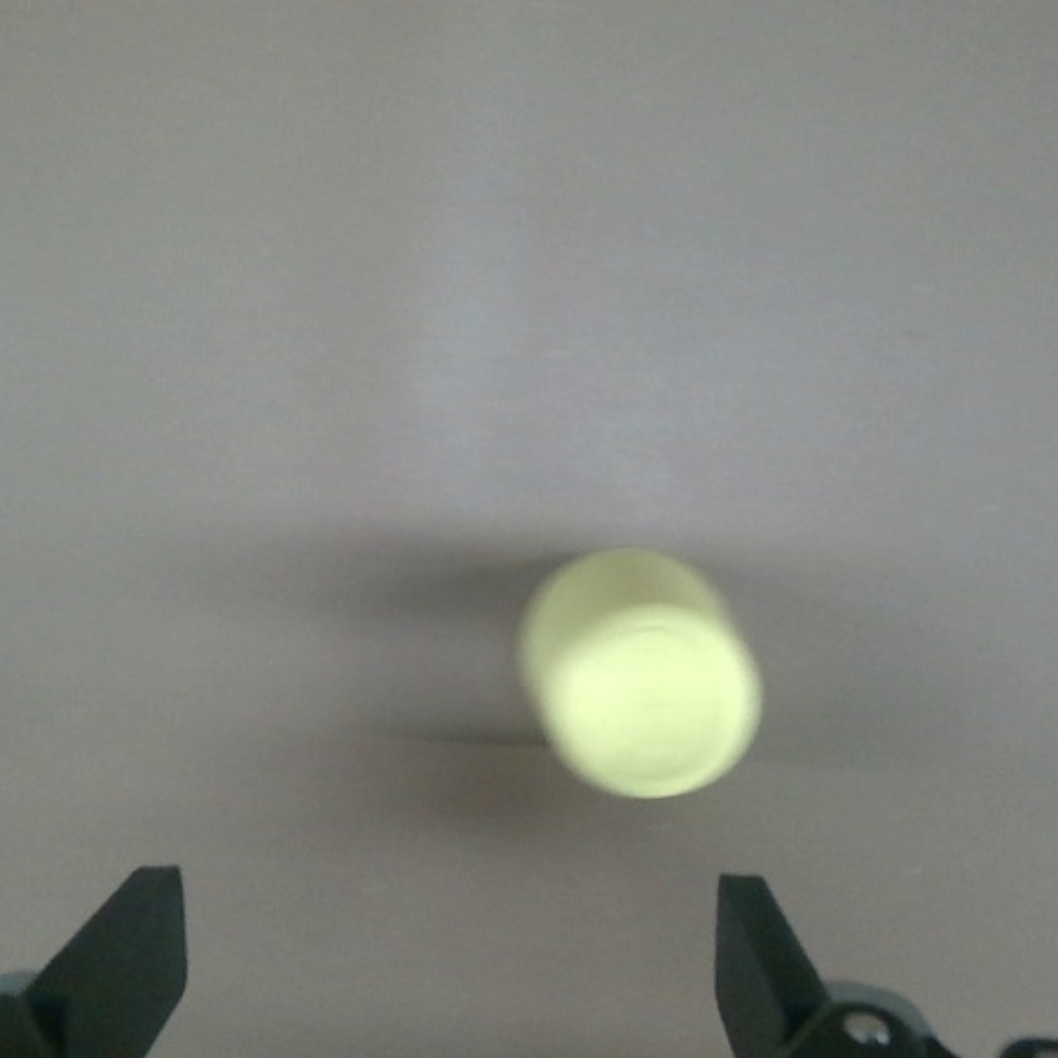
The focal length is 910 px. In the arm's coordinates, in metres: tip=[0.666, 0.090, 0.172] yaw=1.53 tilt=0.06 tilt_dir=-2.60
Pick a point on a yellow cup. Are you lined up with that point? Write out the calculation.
Yellow cup: at (640, 668)
Where the gripper would land: (501, 697)
Error right in the picture ≈ 0.043 m
Error up in the picture ≈ 0.026 m
Picture right, in the arm's axes = (cos(yaw), sin(yaw)) = (cos(1.53), sin(1.53)) = (0.041, 0.999)
Picture up, in the arm's axes = (-sin(yaw), cos(yaw)) = (-0.999, 0.041)
Move = error right · picture right + error up · picture up = 0.043 · (0.041, 0.999) + 0.026 · (-0.999, 0.041) = (-0.024, 0.044) m
Target = tip + move = (0.666, 0.090) + (-0.024, 0.044) = (0.642, 0.134) m
Distance to move = √((-0.024)² + 0.044²) = 0.050 m
Lined up (within 0.02 m)? 0.050 ≥ 0.02, so no
